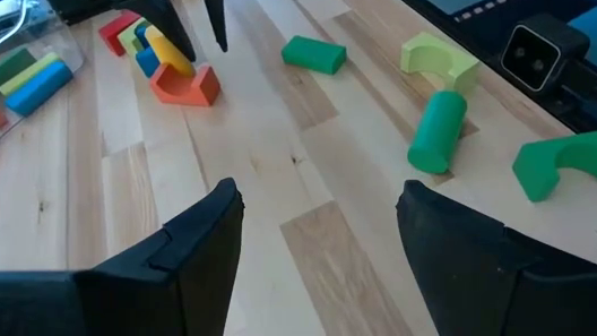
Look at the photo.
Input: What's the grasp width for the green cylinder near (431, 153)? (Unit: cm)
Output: Approx. 2.9 centimeters
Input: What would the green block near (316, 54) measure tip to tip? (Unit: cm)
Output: Approx. 6.2 centimeters
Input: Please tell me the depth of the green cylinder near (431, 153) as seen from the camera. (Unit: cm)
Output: Approx. 25.9 centimeters
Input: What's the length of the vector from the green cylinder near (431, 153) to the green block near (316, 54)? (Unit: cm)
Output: Approx. 15.7 centimeters
